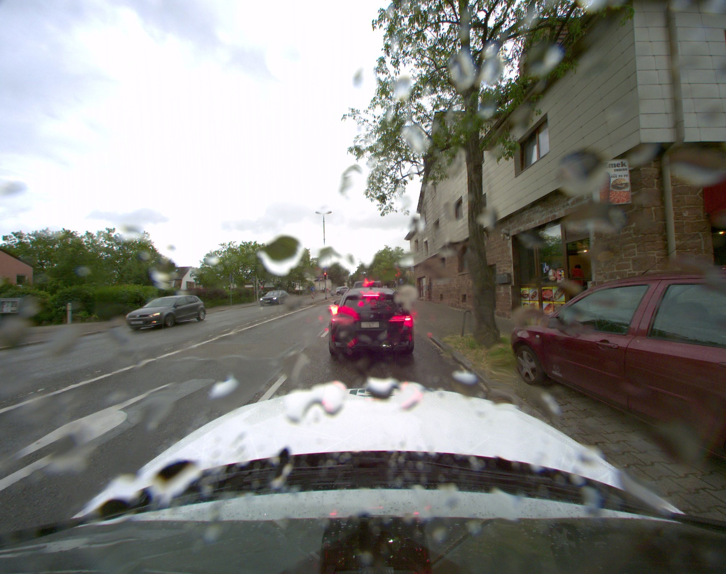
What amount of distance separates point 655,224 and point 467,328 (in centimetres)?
470

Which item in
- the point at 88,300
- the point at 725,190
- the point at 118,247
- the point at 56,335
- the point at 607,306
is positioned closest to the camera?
the point at 607,306

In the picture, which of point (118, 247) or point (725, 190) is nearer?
point (725, 190)

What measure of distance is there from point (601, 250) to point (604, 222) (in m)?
0.63

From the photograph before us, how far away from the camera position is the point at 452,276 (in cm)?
1615

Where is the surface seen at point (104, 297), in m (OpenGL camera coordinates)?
(-16.01, -0.74, -16.48)

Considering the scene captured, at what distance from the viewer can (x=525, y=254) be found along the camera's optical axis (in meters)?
9.53

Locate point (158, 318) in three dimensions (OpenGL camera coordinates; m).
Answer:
(-9.40, -1.46, -12.17)

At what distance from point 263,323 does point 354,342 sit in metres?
7.28

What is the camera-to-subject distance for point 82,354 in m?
6.91

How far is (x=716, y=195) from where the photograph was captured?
5069 millimetres

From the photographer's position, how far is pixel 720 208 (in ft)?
16.5

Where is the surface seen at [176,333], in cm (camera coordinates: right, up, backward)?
(-704, -176, -999)

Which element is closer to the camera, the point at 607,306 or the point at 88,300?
the point at 607,306

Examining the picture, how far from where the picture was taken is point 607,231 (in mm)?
6028

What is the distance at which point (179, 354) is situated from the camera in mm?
6337

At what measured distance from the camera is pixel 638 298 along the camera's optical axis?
2.40 metres

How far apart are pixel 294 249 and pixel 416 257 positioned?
38.1 meters

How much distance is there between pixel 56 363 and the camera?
233 inches

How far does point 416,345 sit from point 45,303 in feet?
78.6

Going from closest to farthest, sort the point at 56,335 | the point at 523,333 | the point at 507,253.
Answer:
the point at 523,333, the point at 507,253, the point at 56,335

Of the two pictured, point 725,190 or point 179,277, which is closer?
point 725,190

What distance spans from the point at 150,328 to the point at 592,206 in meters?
16.1
